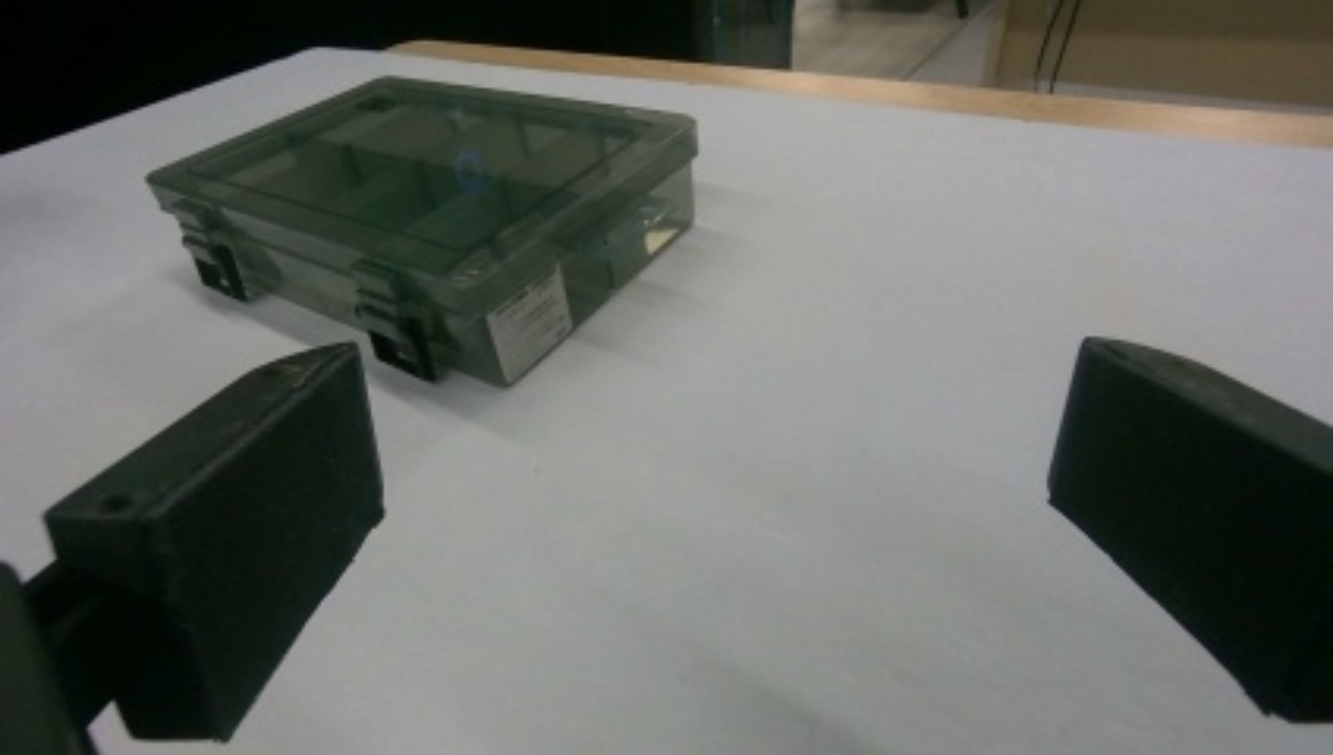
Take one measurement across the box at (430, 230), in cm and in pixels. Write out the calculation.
Physical size ≈ 21.1 cm
Opposite edges: (156, 196), (652, 258)
Size in pixels = √((652 - 156)² + (258 - 196)²) = 500 px
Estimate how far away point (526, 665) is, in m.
0.16
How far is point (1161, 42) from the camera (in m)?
1.20
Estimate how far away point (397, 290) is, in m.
0.22
